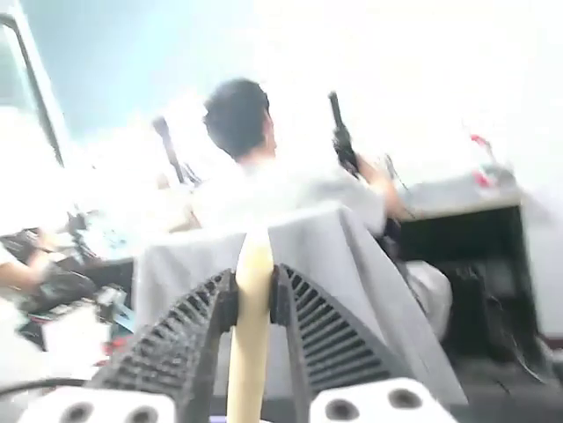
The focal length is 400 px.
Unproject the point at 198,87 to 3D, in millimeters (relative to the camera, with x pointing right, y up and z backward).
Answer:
(-450, 686, -2284)

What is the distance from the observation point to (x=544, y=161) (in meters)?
1.49

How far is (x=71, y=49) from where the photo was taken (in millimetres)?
2632

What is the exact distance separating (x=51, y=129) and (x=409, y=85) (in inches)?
91.39

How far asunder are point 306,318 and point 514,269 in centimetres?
150.3

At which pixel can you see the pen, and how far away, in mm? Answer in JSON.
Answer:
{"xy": [250, 352], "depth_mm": 132}

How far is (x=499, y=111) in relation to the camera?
1.54m

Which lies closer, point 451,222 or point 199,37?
point 451,222

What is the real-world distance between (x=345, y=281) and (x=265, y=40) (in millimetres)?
1724

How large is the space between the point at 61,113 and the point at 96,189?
58.8cm

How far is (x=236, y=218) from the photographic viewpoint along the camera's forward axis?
83.3 cm

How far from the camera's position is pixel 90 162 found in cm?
274.1

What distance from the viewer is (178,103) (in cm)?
236.7

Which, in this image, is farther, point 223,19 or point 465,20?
point 223,19

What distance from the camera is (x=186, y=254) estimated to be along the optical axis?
0.69 meters

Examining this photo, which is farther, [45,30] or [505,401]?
[45,30]

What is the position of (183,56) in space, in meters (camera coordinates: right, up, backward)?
(-0.535, 0.861, -2.285)

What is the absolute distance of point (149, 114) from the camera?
2472 millimetres
